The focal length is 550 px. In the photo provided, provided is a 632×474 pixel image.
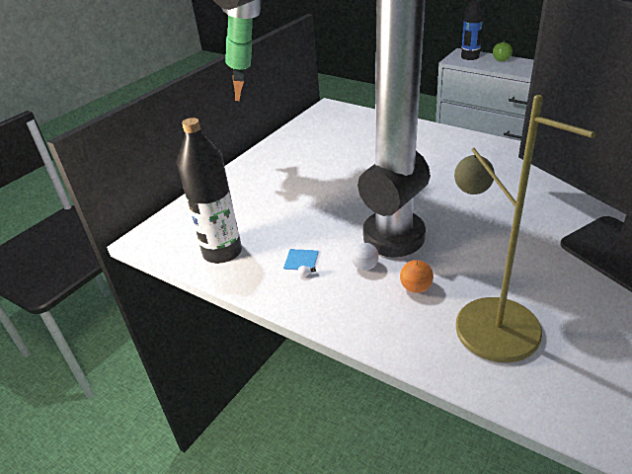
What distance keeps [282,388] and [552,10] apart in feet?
4.821

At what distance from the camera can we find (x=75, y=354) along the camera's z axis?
7.213 ft

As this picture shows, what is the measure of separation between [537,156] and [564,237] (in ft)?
0.635

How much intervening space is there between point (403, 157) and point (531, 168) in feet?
1.721

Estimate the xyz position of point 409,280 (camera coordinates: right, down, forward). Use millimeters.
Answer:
(178, 84, 1043)

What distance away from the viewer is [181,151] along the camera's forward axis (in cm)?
106.6

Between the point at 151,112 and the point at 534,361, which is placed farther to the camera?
the point at 151,112

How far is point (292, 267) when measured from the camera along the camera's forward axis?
1.165 meters

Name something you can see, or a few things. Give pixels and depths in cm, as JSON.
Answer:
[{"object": "ball", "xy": [473, 175], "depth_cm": 88.9}, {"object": "bottle", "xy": [207, 196], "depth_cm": 109.5}, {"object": "tile", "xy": [300, 259], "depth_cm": 118.3}]

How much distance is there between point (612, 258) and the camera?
1.089 metres

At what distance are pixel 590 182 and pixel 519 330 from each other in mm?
378

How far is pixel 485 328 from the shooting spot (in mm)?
970

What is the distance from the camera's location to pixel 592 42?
990 millimetres

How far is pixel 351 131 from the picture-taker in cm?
162.8

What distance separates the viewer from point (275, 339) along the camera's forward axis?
6.837 ft

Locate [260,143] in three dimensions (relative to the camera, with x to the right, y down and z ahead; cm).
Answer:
(-16.1, -27.0, 161.3)

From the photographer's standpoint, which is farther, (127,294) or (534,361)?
(127,294)
